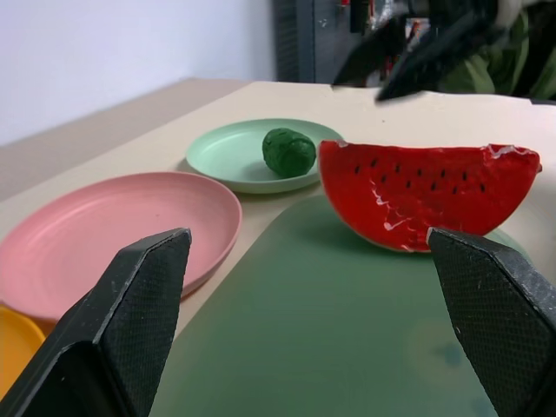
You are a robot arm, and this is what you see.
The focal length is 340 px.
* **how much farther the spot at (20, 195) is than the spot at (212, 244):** 11.6 cm
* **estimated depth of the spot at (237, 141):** 49.0 cm
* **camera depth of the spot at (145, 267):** 7.2 cm
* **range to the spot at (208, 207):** 33.9 cm
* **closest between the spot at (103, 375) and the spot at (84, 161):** the spot at (103, 375)
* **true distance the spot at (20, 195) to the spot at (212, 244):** 28.4 cm
